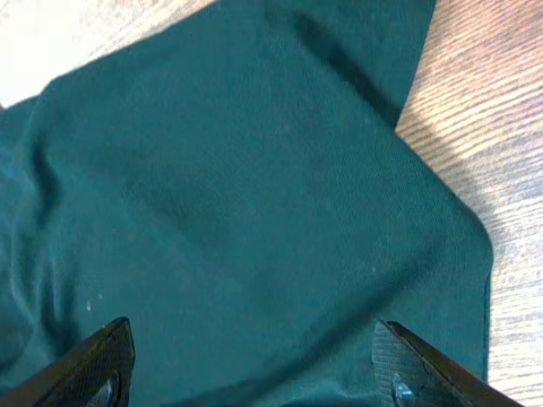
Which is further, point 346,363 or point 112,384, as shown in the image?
point 346,363

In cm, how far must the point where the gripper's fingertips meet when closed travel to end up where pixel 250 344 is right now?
16.4

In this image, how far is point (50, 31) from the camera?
10.63 inches

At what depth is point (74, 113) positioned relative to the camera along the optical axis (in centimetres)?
27.1

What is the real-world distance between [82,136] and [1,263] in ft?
0.49

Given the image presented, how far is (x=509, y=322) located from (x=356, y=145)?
125mm

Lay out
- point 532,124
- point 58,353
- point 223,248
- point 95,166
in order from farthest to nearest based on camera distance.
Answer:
1. point 58,353
2. point 95,166
3. point 223,248
4. point 532,124

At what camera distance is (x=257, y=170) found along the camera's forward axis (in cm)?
23.1

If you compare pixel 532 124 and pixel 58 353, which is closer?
pixel 532 124

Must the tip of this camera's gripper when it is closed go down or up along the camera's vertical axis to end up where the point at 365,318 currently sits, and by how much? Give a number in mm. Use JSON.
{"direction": "down", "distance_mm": 34}

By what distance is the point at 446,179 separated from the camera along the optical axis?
0.647ft

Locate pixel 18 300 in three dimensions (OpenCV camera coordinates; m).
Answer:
(-0.223, 0.085, 0.315)

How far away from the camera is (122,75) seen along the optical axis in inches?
9.98

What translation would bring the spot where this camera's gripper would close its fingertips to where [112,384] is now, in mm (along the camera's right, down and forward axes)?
(-32, 6, -15)

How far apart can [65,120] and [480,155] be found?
11.01 inches

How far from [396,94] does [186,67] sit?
132 mm

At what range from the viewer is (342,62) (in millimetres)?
206

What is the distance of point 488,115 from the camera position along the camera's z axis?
0.19 meters

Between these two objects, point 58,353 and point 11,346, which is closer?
point 58,353

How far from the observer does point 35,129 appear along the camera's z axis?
0.915 ft

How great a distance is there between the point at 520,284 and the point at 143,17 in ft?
0.91

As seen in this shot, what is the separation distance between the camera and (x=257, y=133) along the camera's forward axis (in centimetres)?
22.8

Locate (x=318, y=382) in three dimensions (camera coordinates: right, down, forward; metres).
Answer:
(0.030, 0.113, 0.232)

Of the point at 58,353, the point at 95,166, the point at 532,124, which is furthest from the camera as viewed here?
the point at 58,353

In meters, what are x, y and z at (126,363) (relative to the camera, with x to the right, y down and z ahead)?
(-0.035, 0.039, 0.088)

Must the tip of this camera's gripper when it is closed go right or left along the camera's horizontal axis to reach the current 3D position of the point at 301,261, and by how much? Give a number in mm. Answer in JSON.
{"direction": "right", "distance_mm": 21}

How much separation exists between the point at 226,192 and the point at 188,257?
0.06 metres
